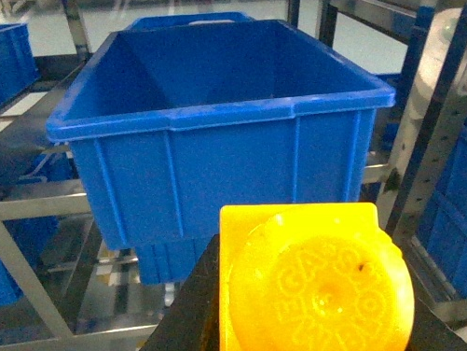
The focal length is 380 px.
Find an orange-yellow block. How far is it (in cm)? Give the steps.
Position in the image: (314, 292)
Edges: (219, 291), (413, 291)
Apparent size = 413 - 219 = 194 px
Real size ≈ 3.4 cm
Distance from the camera = focal length * real size / apparent size = 380 * 3.4 / 194 = 6.7 cm
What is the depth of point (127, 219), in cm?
42.1
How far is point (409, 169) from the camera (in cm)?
70.0
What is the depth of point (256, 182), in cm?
42.6
